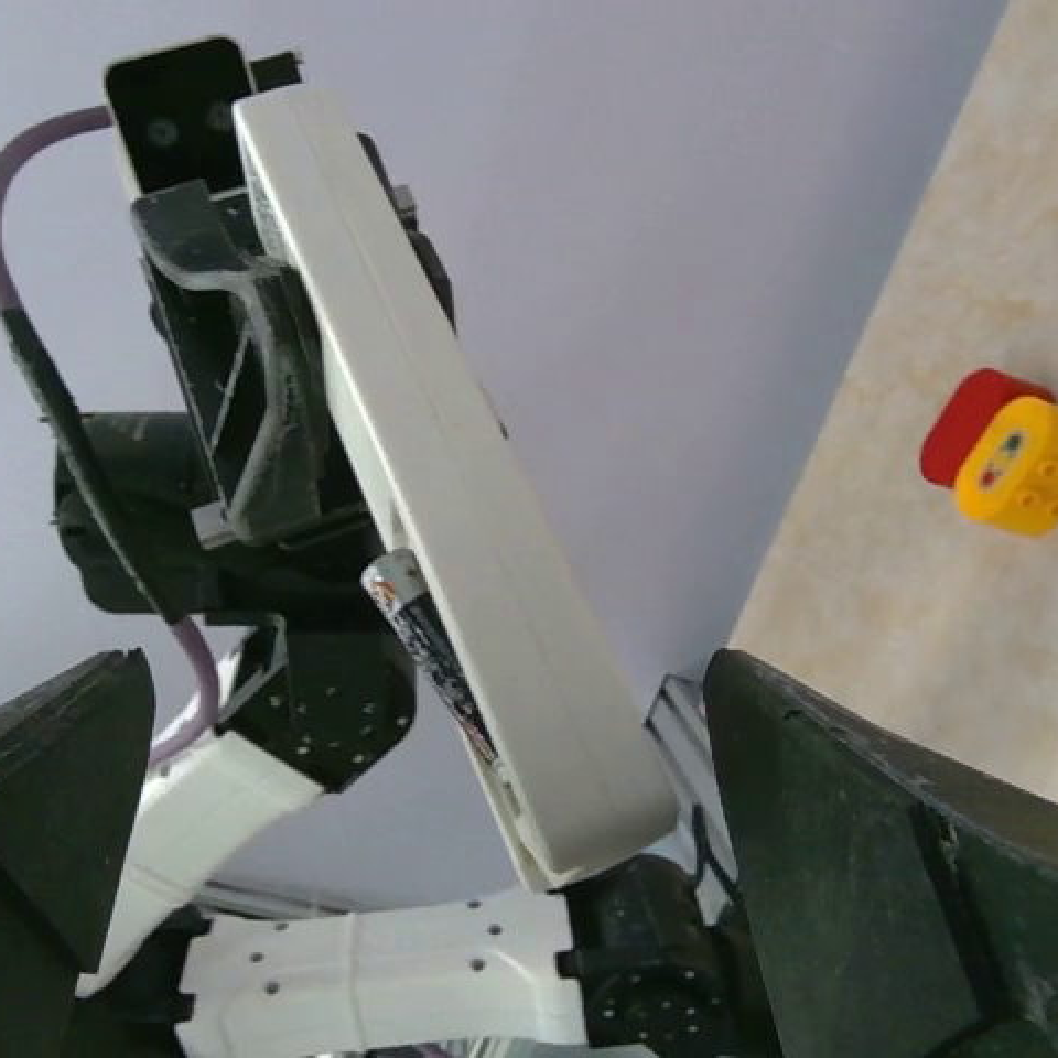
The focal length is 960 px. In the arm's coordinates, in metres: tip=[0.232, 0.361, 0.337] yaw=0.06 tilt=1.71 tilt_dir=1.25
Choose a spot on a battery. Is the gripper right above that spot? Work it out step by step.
Battery: pixel (391, 578)
Spot straight below the gripper: (422, 666)
Error right in the picture ≈ 0.007 m (measured in the arm's xy plane; from this camera angle, the point appears left of the landing spot)
Error up in the picture ≈ 0.012 m
Picture right, in the arm's axes = (cos(yaw), sin(yaw)) = (cos(0.06), sin(0.06)) = (0.998, 0.060)
Picture up, in the arm's axes = (-sin(yaw), cos(yaw)) = (-0.060, 0.998)
Move = error right * picture right + error up * picture up = 0.007 * (0.998, 0.060) + 0.012 * (-0.060, 0.998) = (0.006, 0.012) m
Target = tip + move = (0.232, 0.361) + (0.006, 0.012) = (0.238, 0.373) m
Length of the move = sqrt(0.006^2 + 0.012^2) = 0.013 m
Lined up (within 0.02 m)? 0.013 < 0.02, so yes
